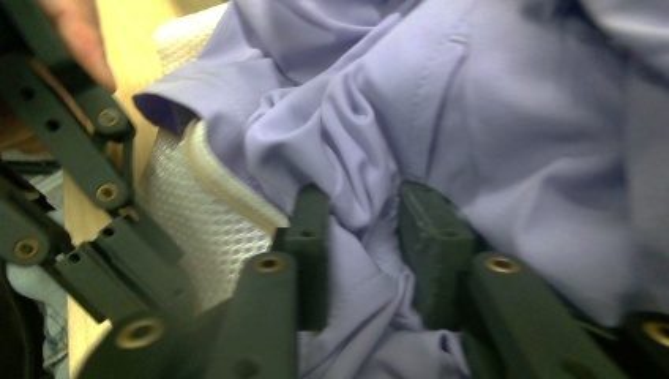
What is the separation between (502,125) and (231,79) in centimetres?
9.7

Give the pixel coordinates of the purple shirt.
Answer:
(488, 119)

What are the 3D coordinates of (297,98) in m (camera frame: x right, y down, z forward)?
(-0.012, -0.029, 0.111)

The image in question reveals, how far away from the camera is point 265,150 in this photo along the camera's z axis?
9.6cm

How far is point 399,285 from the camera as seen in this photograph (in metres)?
0.086

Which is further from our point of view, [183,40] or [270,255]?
[183,40]

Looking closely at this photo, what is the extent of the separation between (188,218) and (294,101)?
0.178 ft

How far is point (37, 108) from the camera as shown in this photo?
0.318ft

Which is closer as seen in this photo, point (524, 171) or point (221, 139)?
point (524, 171)

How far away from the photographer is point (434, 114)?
9.0 centimetres

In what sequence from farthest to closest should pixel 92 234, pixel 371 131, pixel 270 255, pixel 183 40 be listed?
1. pixel 183 40
2. pixel 92 234
3. pixel 371 131
4. pixel 270 255

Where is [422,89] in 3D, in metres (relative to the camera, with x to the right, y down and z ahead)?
(0.023, -0.026, 0.090)

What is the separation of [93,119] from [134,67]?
0.476 ft

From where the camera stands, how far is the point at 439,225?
0.253 ft

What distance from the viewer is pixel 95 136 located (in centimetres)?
10.7

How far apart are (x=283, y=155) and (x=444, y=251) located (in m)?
0.050

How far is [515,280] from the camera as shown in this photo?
63 mm

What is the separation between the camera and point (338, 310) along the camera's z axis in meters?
0.081
